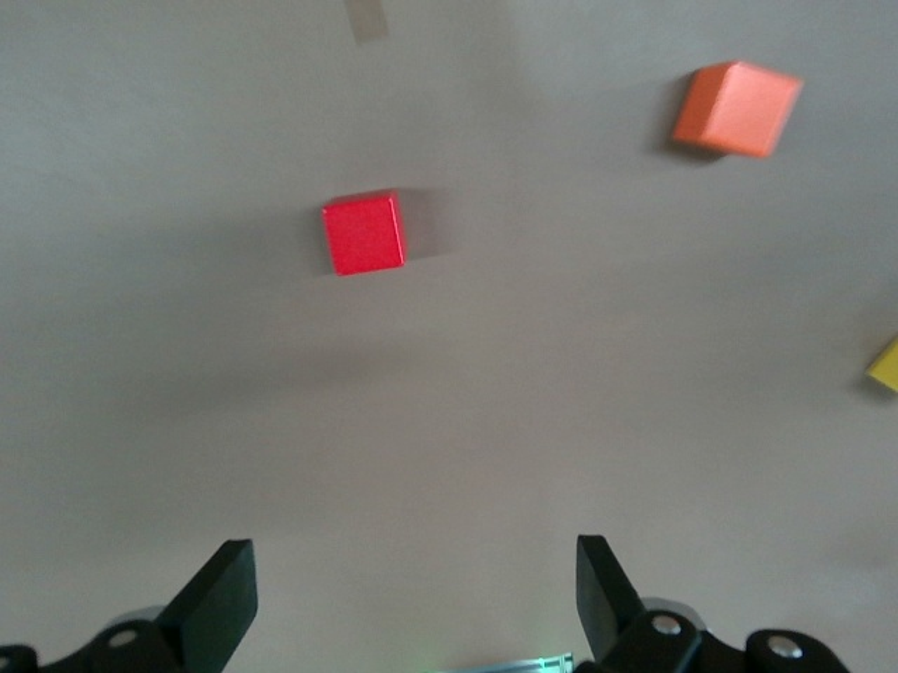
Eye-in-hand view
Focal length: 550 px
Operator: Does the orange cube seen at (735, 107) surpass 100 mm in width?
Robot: nope
